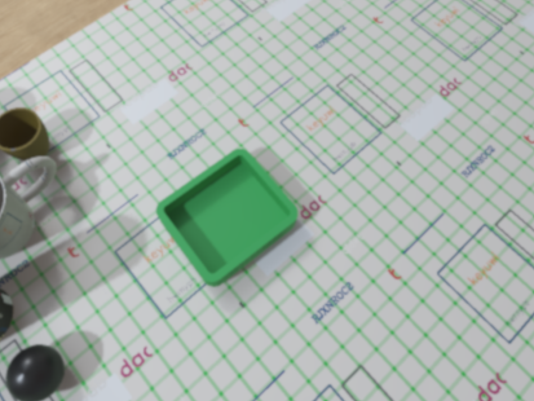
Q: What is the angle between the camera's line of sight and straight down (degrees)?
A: 20
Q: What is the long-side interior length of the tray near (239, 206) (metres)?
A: 0.09
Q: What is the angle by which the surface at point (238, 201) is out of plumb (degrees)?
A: 90
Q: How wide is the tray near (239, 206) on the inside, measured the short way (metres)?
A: 0.08
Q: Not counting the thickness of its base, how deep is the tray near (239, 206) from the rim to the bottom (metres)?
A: 0.02
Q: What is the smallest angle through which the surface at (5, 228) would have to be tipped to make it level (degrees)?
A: 88
